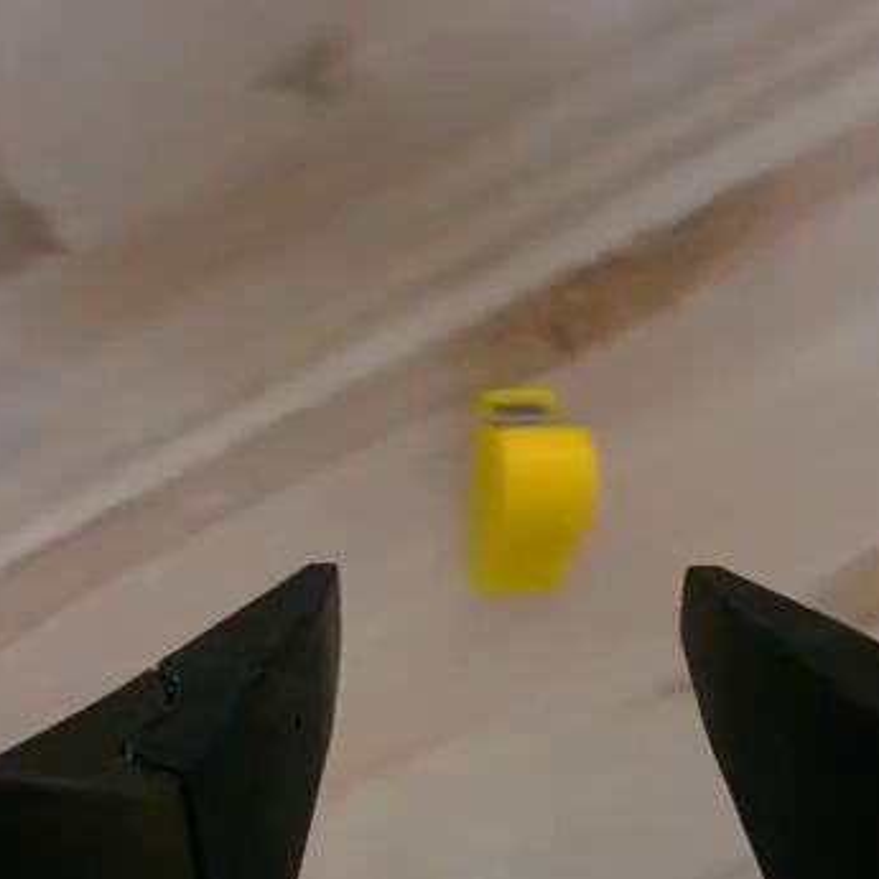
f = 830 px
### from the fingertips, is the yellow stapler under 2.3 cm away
No

